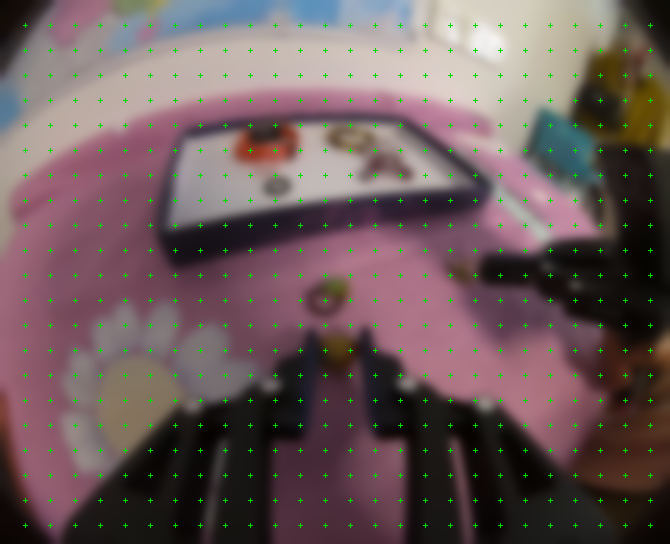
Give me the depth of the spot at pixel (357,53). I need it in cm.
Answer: about 30.9cm
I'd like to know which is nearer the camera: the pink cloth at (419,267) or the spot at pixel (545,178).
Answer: the pink cloth at (419,267)
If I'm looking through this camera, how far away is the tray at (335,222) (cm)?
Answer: about 17.6cm
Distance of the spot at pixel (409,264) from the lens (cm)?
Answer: about 17.6cm
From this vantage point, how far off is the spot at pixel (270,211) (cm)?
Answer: about 14.7cm
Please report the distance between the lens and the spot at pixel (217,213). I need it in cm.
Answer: about 18.2cm
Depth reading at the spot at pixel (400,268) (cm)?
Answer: about 17.2cm
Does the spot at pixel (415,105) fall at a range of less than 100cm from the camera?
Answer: yes
